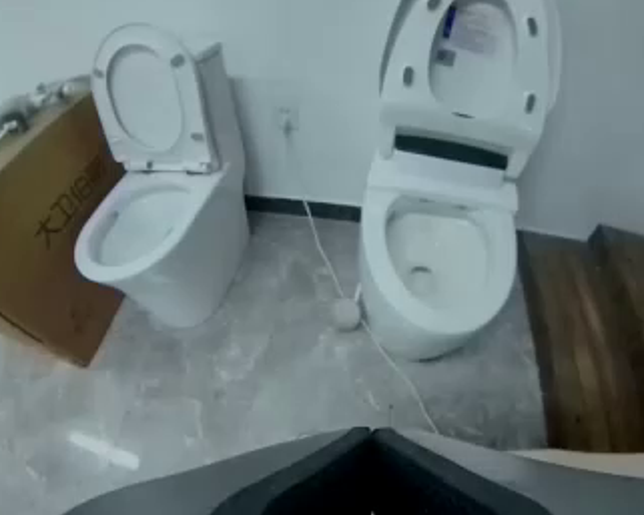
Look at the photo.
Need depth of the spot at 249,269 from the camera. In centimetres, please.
115.7 cm
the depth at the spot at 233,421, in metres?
0.810 m
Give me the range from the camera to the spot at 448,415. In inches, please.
30.5 in
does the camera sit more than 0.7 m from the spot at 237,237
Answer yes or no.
yes
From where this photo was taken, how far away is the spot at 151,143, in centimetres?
84.4 cm
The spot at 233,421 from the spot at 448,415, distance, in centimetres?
63.4 cm
